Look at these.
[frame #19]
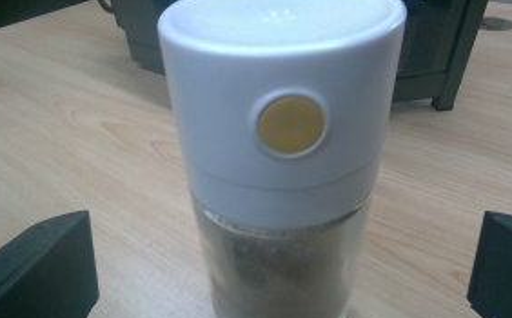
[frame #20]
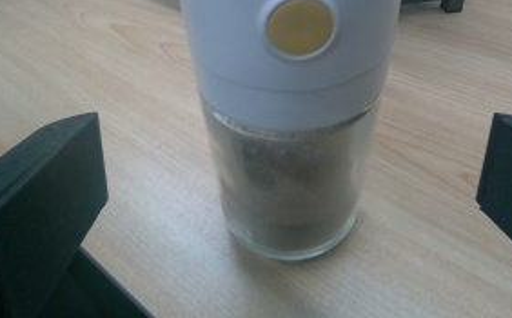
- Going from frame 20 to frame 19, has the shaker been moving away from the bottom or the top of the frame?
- The top.
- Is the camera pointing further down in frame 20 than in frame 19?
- Yes.
